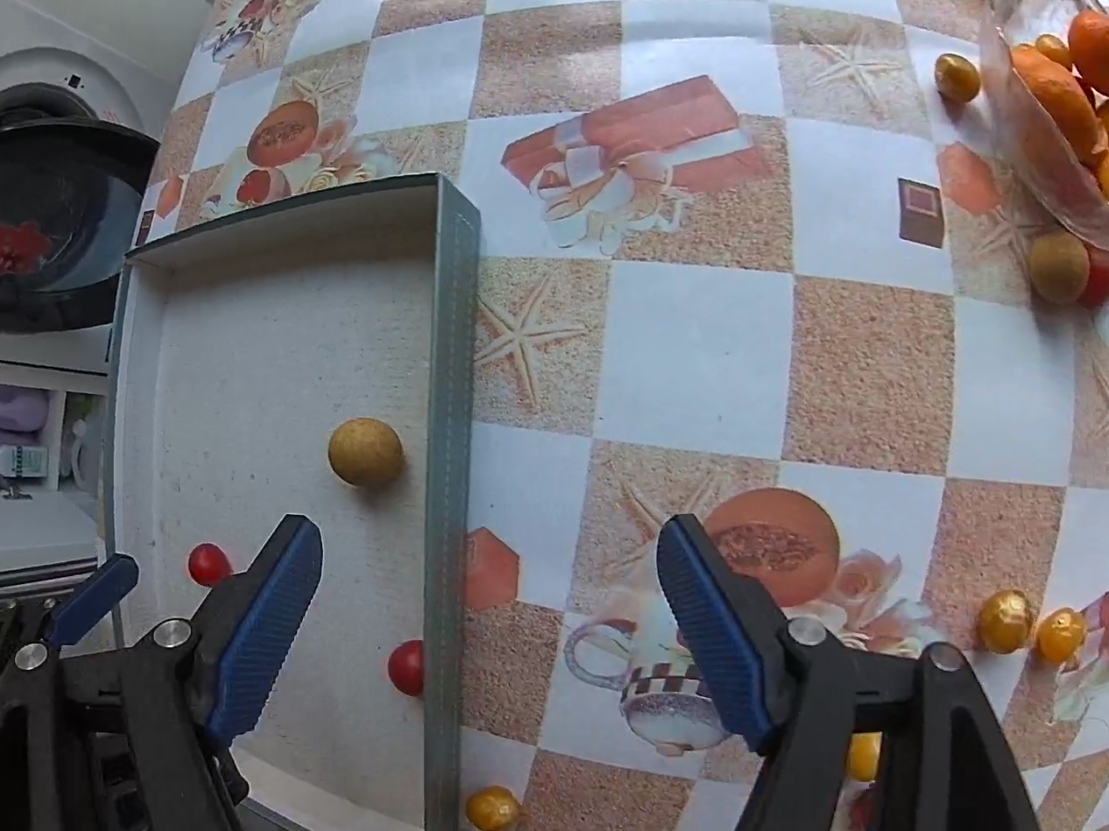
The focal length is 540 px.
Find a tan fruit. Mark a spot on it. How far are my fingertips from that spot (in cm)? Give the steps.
Where the fingertips would meet: pixel (492, 531), depth ≈ 12.9 cm
Tan fruit: pixel (366, 454), depth ≈ 19.1 cm
Forward = object depth - fingertip depth = 19.1 - 12.9 = 6.2 cm
Right of the fingertips ≈ -4.5 cm
Down from the fingertips ≈ -1.1 cm
Distance = sqrt(forward^2 + right^2 + down^2) = sqrt(6.2^2 + (-4.5)^2 + (-1.1)^2) = 7.7 cm
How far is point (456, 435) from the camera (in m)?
0.188
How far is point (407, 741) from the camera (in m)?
0.198
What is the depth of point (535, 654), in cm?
18.6
